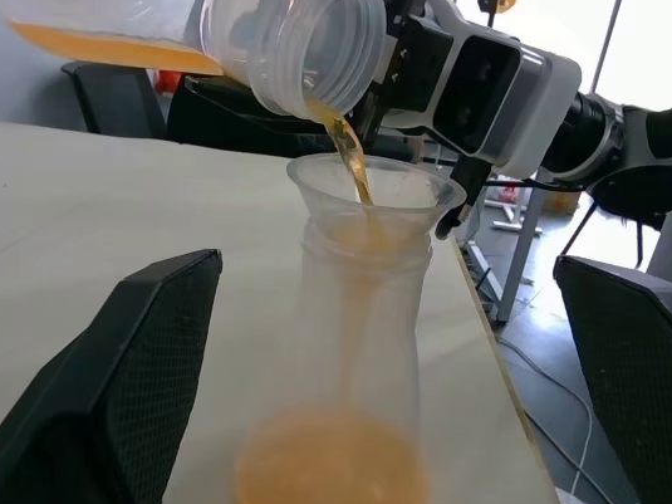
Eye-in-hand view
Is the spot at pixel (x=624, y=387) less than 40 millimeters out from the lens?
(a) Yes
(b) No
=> b
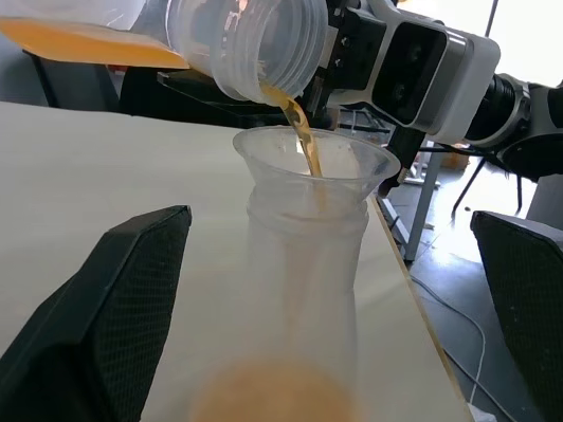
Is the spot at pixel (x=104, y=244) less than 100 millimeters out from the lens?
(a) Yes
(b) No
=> a
